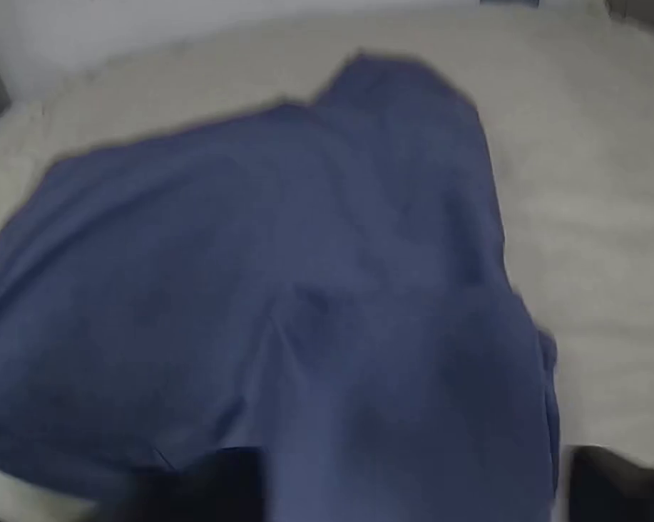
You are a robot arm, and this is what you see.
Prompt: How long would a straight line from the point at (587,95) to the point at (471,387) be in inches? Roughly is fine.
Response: The point at (587,95) and the point at (471,387) are 17 in apart.

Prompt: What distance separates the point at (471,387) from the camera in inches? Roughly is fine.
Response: By my estimate, the point at (471,387) is 8 in from the camera.

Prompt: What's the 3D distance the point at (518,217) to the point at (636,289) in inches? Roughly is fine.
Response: The distance from the point at (518,217) to the point at (636,289) is 4 in.

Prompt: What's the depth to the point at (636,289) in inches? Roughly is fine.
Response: From the lens, the point at (636,289) is about 9 in away.

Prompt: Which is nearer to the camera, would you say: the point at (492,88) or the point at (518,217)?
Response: Between the point at (492,88) and the point at (518,217), the lens is nearest to the point at (518,217).

